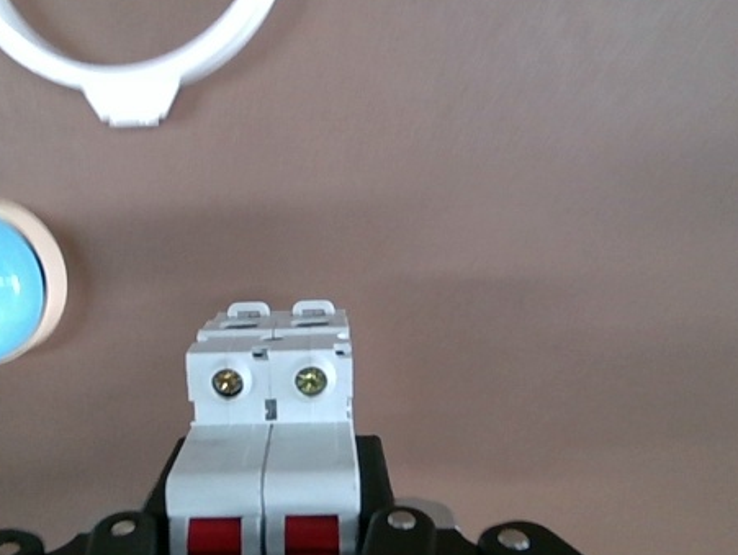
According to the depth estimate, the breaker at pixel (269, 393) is 5.3 inches from the camera.
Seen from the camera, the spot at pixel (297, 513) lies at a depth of 4.6 inches.
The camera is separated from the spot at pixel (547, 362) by 9.9 inches.
